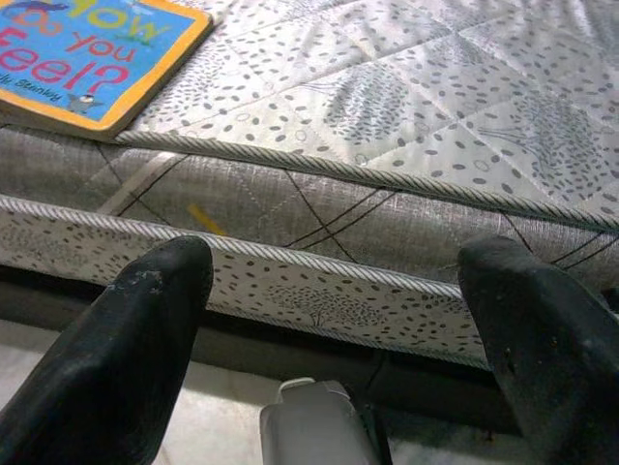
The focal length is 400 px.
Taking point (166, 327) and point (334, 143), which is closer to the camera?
point (166, 327)

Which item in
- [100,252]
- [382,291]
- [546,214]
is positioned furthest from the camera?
[100,252]

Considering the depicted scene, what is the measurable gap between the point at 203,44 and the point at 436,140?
0.23 m

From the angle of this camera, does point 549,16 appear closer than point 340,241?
No

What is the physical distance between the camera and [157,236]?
29.9 centimetres

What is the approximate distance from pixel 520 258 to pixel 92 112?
0.953ft

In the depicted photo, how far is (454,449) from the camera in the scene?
1.719ft

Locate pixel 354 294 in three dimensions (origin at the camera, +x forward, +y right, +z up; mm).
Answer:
(310, 33, -48)

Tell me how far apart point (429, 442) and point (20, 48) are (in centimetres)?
60.9

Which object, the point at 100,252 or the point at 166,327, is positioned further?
the point at 100,252

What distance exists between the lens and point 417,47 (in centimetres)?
35.4

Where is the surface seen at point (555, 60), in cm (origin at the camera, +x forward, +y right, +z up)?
(34.9, 21.7, 15.4)

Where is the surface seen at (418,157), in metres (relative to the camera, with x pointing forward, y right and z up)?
(0.273, 0.073, 0.053)

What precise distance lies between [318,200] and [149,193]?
12.3 centimetres

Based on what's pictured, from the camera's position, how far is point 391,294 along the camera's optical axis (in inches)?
11.64

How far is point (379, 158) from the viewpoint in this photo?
27.2 cm

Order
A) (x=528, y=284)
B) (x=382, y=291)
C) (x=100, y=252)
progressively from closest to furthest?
(x=528, y=284), (x=382, y=291), (x=100, y=252)

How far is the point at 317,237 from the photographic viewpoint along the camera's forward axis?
0.28m

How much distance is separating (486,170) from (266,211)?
154 mm

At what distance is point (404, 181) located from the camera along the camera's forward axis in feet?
0.85

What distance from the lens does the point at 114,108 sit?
11.06 inches

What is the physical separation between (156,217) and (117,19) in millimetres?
187

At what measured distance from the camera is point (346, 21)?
14.87 inches
